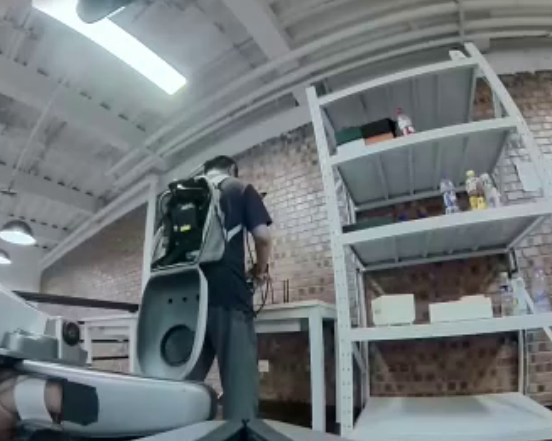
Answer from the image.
How far does point (274, 176) lie from the point of view of this shot in cm?
229.7

How far does point (448, 369) lie from the point of view of this shot in cm?
114.8

How far does point (399, 308) lie from the point of view of this shot in cm?
98.6

How far does point (468, 132) lie from the point of view of this shot in cm?
105.9

How far does point (240, 318) lie from the point of view of this shot in cm?
103.9

How far does point (75, 144) lie from the point of view of this shot in cm?
283.9

Say the depth of point (159, 173). (in cm)
316.7

